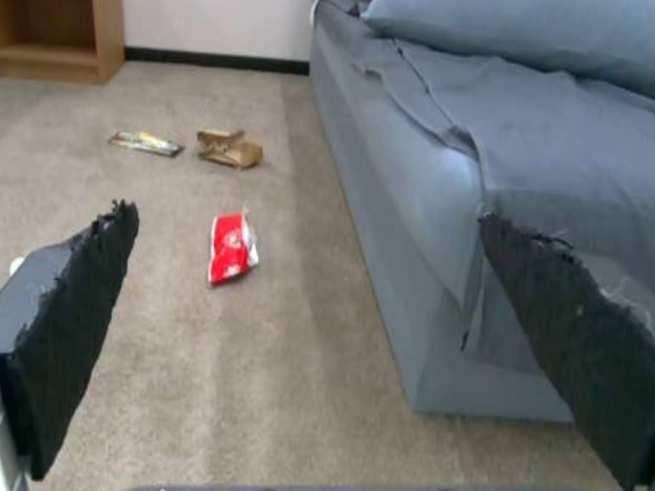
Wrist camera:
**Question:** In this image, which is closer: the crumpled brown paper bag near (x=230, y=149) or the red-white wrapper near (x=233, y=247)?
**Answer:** the red-white wrapper

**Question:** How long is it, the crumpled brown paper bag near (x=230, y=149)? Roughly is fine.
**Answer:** around 18 cm

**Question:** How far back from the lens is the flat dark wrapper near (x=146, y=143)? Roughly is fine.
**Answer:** around 118 cm

